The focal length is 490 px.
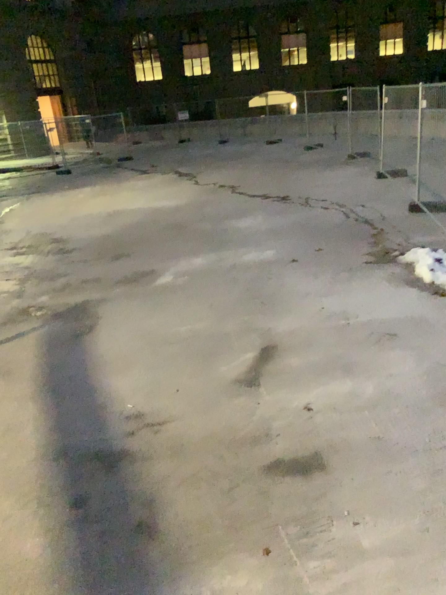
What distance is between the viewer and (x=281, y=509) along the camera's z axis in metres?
2.75

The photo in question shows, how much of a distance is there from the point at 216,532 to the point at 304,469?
0.66m

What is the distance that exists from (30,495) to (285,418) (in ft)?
5.60

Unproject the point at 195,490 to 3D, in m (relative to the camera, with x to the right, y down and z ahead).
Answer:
(-0.16, 1.18, 2.93)

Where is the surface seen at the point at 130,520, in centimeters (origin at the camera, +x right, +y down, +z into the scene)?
(-51, 128, 276)

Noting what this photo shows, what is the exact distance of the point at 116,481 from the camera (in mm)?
3047

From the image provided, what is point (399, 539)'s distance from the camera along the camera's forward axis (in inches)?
98.5

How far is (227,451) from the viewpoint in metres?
3.21

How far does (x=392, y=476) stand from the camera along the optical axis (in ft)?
9.43

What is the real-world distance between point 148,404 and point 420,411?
1.95 metres

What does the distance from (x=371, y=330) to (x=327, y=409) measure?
1196 millimetres

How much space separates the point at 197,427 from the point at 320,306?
2.02m

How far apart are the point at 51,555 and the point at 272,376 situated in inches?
78.1

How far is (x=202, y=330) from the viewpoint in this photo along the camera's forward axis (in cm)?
477

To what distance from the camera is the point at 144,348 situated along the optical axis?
15.0ft

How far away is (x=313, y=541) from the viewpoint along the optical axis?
2.54 meters

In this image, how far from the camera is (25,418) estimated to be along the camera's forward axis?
3721mm

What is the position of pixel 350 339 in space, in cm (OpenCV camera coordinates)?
(112, 42, 430)
